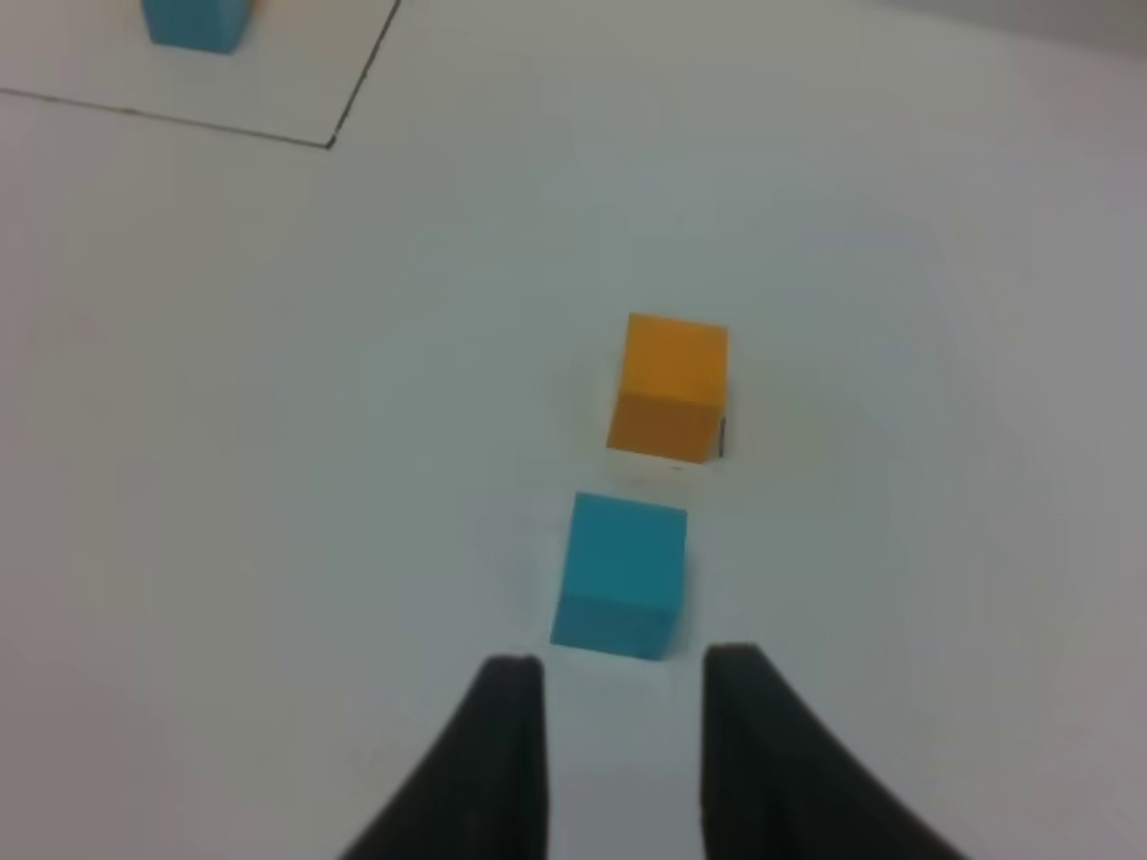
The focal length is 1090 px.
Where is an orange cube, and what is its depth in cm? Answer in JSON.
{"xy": [672, 384], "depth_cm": 41.0}
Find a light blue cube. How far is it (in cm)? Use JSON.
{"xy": [622, 574], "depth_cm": 36.1}
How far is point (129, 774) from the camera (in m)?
0.09
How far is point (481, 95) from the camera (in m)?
0.56
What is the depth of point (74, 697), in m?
0.35
